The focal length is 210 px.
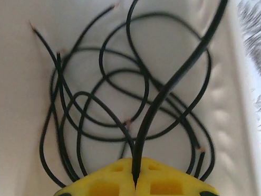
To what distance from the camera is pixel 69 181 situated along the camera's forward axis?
189mm

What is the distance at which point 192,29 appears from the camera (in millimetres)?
157

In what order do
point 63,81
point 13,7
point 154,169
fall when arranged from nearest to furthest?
point 154,169
point 13,7
point 63,81

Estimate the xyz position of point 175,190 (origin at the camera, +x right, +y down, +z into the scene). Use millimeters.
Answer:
(16, 33, 73)

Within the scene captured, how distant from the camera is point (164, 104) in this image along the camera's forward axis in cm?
16.4

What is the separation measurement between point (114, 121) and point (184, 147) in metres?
0.06

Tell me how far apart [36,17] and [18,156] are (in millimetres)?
116

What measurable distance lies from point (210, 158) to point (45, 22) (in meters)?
0.18

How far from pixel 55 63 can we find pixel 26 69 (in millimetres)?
27

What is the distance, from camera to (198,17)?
0.15 meters

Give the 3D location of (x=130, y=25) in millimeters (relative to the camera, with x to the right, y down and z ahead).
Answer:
(0, -62, 172)

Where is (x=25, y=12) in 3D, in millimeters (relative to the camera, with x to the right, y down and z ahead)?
(-87, -71, 167)

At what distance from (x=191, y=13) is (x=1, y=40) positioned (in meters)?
0.14

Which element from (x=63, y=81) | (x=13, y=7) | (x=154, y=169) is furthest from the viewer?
(x=63, y=81)

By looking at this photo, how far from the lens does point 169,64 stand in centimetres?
16.4

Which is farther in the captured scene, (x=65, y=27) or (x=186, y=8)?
(x=65, y=27)

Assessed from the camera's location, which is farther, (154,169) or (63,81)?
(63,81)

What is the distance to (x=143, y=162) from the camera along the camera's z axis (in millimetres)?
87

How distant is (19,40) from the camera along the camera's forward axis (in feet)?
0.53

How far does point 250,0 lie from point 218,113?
3.50 inches

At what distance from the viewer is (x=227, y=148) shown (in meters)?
0.15

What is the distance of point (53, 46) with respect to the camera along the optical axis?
0.19 m
